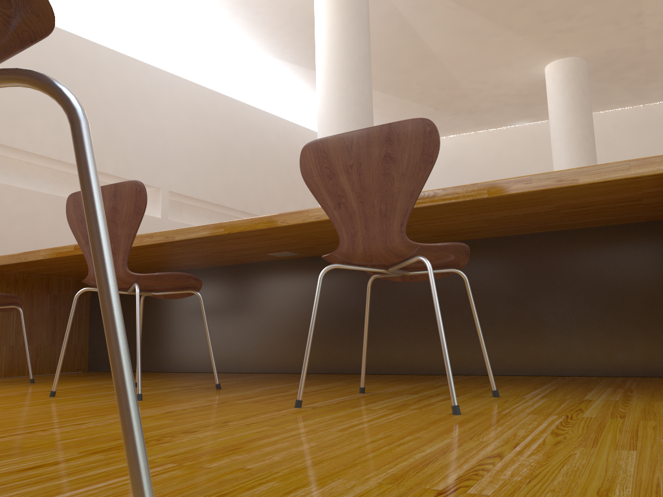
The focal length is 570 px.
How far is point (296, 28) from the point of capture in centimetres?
544

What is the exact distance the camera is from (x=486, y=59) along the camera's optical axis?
20.0 ft

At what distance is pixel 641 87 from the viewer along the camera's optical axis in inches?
264

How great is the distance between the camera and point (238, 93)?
626 cm

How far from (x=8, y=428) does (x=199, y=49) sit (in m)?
5.15

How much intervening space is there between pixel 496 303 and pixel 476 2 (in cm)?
370

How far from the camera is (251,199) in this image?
607 cm

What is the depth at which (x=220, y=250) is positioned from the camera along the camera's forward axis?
2.53m

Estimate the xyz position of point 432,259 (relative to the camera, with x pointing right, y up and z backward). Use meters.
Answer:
(0.25, -0.03, -1.44)

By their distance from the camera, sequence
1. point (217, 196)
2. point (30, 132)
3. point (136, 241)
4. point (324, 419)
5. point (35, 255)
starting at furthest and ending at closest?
point (217, 196) > point (30, 132) > point (35, 255) > point (136, 241) > point (324, 419)

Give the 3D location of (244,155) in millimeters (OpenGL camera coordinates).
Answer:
(-916, 977, -6037)

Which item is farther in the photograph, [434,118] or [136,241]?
[434,118]

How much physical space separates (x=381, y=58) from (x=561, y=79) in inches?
74.9

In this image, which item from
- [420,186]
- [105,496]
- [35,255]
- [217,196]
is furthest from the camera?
[217,196]

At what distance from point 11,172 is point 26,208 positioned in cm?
36

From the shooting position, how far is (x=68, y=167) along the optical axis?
4277 millimetres

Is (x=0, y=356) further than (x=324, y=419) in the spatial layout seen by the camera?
Yes

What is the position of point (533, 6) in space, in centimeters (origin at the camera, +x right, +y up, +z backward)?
(182, 217, -515)

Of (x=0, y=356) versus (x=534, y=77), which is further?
(x=534, y=77)

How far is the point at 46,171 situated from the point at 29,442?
12.1 ft

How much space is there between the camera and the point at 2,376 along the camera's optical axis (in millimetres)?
3021

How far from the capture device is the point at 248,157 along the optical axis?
6091 millimetres

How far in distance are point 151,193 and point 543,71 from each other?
4388 millimetres
